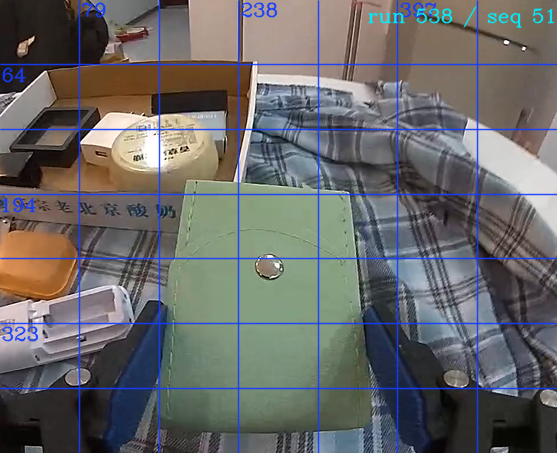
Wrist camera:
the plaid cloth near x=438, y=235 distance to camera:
9.2 inches.
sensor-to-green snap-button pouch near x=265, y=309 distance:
4.6 inches.
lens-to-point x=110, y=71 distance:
12.1 inches.
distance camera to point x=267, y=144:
11.7 inches.
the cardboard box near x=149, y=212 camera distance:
8.1 inches.
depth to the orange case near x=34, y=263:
6.9 inches.
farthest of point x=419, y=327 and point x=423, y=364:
Point x=419, y=327.
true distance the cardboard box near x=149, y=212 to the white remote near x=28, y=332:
4.1 inches.
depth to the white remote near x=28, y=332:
5.7 inches.
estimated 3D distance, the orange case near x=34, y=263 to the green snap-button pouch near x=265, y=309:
6.0 inches.
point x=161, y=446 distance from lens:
5.2 inches.
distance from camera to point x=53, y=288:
6.8 inches.
